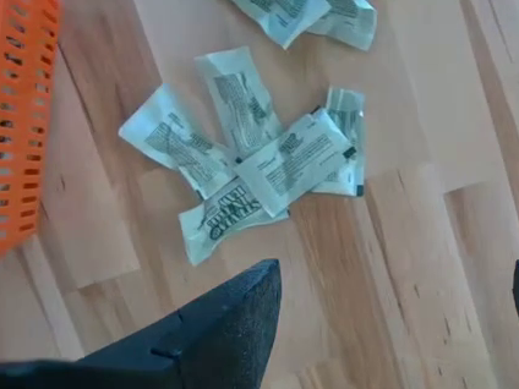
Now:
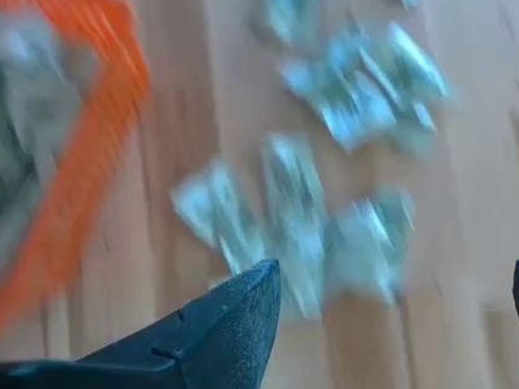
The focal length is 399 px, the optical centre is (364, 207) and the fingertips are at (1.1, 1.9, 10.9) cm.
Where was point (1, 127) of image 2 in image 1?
out of view
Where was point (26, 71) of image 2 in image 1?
out of view
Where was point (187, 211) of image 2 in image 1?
[137, 139]
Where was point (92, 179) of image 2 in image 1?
[26, 116]
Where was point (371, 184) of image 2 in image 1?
[321, 88]
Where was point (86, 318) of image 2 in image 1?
[67, 263]
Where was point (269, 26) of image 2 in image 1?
out of view
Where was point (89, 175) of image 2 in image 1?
[22, 112]
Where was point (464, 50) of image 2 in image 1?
out of view
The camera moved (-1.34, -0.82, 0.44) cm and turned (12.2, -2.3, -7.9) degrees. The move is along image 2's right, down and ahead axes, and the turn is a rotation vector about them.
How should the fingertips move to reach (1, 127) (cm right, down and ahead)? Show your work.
Match in image 1: out of view, so can't triangulate
Estimated depth ≈ 17.8 cm
Right of the camera ≈ -16.5 cm
Down from the camera ≈ -3.6 cm
Offset = (right, down, depth) - fingertips = (-16.5, -3.6, 17.8) - (1.1, 1.9, 10.9) = (-17.6, -5.5, 6.9) cm
Between the fingers? no
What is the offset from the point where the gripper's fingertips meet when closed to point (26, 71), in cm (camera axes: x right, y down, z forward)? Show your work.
Match in image 1: out of view, so can't triangulate
Estimated depth ≈ 18.0 cm
Right of the camera ≈ -15.5 cm
Down from the camera ≈ -6.2 cm
Offset = (right, down, depth) - fingertips = (-15.5, -6.2, 18.0) - (1.1, 1.9, 10.9) = (-16.6, -8.1, 7.1) cm
Between the fingers? no
